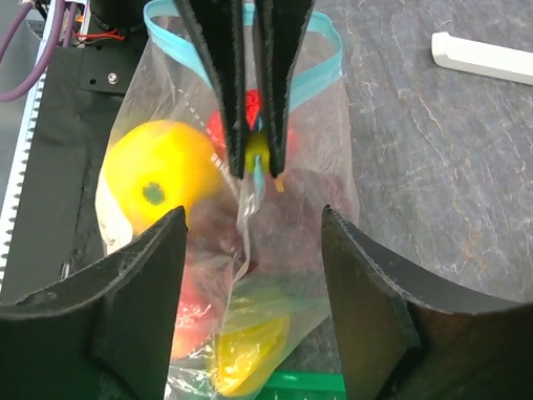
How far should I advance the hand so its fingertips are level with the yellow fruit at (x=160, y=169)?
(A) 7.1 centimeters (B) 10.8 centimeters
(A)
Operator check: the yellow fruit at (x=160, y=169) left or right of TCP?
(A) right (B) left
(B)
